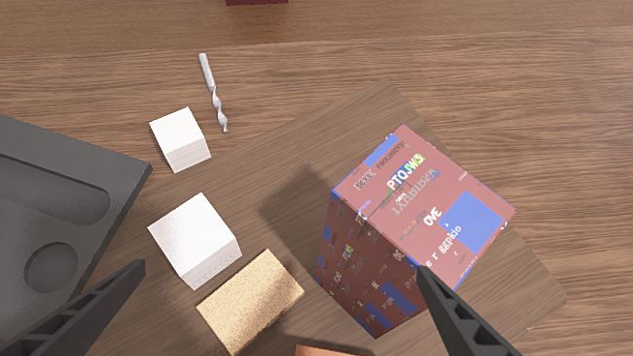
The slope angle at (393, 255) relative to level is 90 degrees.
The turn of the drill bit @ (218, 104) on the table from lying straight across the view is 70 degrees.
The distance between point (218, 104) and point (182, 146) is 70 mm.
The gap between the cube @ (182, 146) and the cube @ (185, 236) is 49 mm.
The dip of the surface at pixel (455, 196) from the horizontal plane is 0 degrees.
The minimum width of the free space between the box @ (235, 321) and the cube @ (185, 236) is 12 mm.
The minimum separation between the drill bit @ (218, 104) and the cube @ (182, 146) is 19 mm.
